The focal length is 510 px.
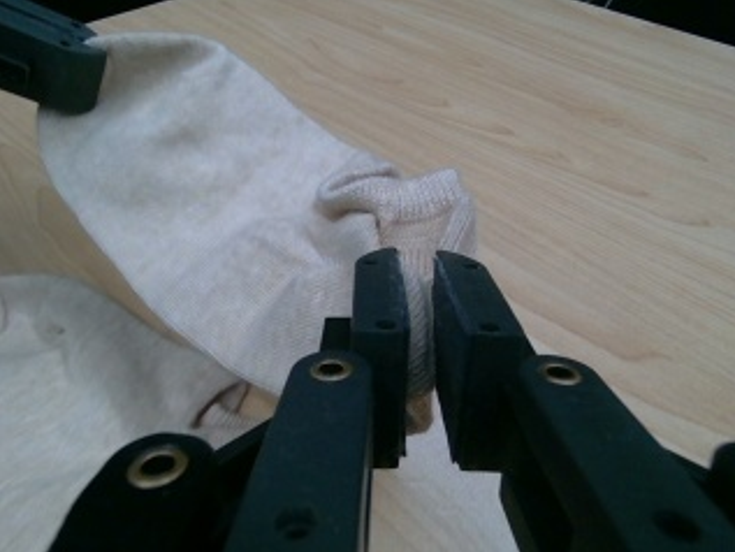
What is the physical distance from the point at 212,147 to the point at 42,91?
2.26 inches

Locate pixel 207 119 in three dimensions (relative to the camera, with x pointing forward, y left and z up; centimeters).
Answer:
(16.3, 5.1, 5.1)

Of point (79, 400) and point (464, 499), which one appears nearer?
point (464, 499)

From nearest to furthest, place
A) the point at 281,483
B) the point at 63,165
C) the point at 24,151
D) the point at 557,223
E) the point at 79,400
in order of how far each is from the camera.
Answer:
the point at 281,483
the point at 63,165
the point at 79,400
the point at 557,223
the point at 24,151

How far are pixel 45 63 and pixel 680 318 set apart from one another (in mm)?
249

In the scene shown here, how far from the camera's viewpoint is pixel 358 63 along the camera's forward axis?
36.6cm

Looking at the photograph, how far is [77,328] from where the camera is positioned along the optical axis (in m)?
0.204

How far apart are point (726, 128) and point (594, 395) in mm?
330

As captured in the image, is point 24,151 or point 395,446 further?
point 24,151

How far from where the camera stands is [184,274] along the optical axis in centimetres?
12.4

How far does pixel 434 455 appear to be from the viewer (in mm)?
168

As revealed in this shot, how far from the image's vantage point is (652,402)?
7.15 inches

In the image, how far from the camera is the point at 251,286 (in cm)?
11.5

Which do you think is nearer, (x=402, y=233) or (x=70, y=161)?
(x=402, y=233)

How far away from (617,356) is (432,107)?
0.198 meters

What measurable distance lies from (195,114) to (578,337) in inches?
6.47

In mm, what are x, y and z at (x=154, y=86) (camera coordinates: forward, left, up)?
(169, 71, 63)

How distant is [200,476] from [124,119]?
144 mm

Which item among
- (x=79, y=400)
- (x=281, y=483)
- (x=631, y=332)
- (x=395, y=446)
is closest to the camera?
(x=281, y=483)

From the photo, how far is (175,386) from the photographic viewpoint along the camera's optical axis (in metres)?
0.184

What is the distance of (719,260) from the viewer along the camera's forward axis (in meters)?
0.231

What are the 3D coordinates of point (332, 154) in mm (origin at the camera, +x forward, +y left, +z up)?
(157, 11, 38)

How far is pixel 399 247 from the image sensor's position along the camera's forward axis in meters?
0.121
